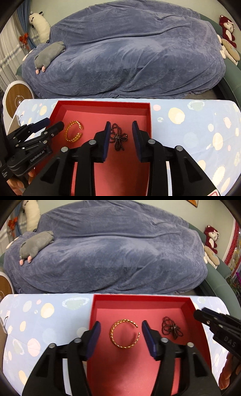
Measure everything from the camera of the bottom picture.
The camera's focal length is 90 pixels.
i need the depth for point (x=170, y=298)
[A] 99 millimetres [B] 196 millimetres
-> [B]
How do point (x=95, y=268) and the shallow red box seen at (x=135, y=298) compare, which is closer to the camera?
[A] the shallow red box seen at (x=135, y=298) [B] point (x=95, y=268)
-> [A]
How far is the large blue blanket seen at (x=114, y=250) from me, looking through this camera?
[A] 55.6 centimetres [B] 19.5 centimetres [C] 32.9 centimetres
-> [A]
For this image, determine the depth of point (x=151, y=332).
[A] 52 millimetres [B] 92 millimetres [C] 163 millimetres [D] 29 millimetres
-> [B]
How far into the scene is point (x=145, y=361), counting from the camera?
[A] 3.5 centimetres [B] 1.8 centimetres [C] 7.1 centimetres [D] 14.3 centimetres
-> [D]
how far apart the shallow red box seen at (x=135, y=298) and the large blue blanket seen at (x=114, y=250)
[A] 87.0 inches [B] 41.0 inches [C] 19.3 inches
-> [C]
